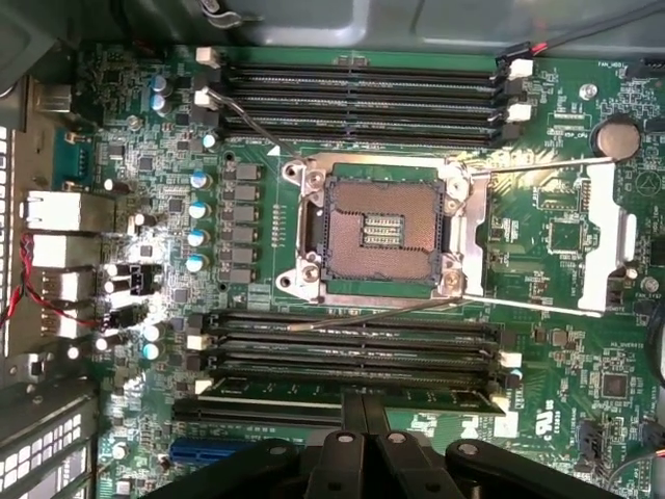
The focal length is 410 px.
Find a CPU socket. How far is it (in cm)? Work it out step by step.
Location: (390, 230)
Edge pixels: (324, 228), (445, 233)
Apparent size = sqrt((445 - 324)**2 + (233 - 228)**2) = 121 px
True size ~ 6.1 cm
Distance = focal length * true size / apparent size = 410 * 6.1 / 121 = 20.7 cm
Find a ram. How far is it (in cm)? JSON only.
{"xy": [426, 397], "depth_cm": 19.1}
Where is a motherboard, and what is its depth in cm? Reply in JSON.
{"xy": [582, 344], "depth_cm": 20.4}
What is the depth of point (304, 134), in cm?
20.3
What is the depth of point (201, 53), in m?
0.189
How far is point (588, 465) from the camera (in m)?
0.204
